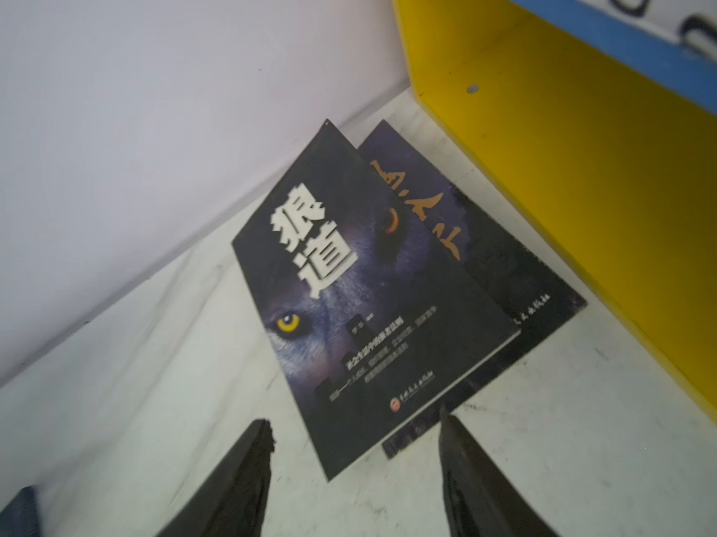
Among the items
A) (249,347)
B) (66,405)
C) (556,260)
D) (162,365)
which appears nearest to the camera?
(556,260)

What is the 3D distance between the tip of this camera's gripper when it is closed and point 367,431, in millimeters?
105

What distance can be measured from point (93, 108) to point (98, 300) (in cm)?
26.5

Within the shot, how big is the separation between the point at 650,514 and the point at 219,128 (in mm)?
404

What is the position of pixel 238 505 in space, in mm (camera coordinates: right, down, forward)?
(-28, 53, 72)

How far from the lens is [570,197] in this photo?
0.21 metres

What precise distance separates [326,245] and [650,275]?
0.20 metres

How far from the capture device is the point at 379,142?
10.67 inches

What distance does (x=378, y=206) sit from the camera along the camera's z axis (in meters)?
0.22

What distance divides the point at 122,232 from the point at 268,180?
0.580 feet

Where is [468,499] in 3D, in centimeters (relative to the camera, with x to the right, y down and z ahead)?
(2.5, 5.0, 7.2)

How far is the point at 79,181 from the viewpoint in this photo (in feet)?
0.93

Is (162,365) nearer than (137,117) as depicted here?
No

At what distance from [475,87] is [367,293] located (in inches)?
7.95

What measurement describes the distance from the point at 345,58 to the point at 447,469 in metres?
0.33

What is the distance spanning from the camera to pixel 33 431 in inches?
13.33

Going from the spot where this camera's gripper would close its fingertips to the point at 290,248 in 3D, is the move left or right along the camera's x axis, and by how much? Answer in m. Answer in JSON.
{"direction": "left", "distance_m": 0.054}

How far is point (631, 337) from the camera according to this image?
0.589ft

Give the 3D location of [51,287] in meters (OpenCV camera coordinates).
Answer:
(-0.374, 0.021, 0.358)

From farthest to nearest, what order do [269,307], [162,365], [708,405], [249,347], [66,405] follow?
[66,405] > [162,365] > [249,347] > [269,307] > [708,405]

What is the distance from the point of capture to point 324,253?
0.23m

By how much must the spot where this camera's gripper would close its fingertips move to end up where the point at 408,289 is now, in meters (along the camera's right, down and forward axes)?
(0.036, -0.036, 0.102)

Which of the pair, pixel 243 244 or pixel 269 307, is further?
pixel 243 244

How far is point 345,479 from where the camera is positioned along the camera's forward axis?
208 millimetres

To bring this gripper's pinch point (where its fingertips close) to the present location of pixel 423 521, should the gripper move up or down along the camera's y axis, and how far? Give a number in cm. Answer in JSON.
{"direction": "down", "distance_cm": 9.3}

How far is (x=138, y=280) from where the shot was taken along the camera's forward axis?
38.0 cm

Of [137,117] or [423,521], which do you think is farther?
[137,117]
